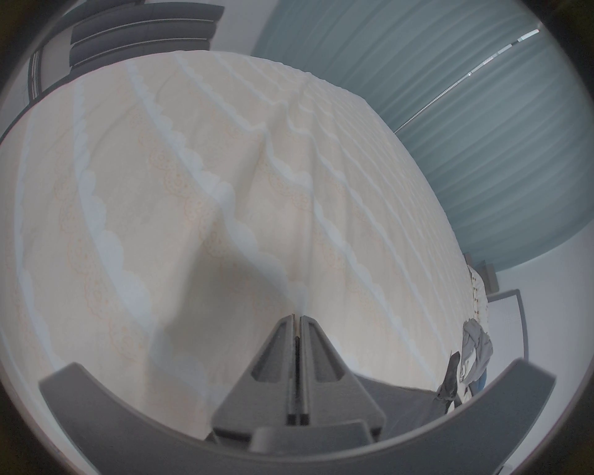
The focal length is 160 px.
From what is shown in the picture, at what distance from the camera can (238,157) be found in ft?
0.405

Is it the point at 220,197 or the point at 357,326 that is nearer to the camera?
the point at 220,197

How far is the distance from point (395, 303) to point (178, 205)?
0.773ft

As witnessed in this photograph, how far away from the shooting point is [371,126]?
45.2 cm

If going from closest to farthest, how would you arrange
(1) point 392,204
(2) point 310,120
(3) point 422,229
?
1. (2) point 310,120
2. (1) point 392,204
3. (3) point 422,229

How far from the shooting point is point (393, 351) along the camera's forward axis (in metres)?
0.141

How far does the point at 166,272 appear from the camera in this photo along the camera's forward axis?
0.236 feet

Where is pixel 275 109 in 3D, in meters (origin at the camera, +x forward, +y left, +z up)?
(0.182, 0.029, 0.175)

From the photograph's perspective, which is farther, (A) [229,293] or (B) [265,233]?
(B) [265,233]

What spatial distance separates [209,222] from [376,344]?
0.181 meters

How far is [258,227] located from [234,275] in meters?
0.037

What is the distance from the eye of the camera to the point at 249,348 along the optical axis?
81 millimetres

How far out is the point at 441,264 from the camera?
350 millimetres

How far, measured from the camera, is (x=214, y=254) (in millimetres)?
90

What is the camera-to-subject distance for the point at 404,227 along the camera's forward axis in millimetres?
255

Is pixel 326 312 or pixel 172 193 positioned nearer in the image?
pixel 172 193

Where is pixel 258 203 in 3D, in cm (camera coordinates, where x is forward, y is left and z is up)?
(11.9, 2.8, 2.6)

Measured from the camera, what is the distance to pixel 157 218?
78 mm

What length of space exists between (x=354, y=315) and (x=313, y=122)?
0.270 m

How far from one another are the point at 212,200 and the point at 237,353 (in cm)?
9.7

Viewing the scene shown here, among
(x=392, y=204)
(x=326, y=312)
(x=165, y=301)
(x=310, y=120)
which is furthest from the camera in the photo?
(x=392, y=204)

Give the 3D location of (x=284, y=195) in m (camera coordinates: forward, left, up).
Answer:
(0.134, 0.010, 0.036)

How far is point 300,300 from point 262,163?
0.389 feet
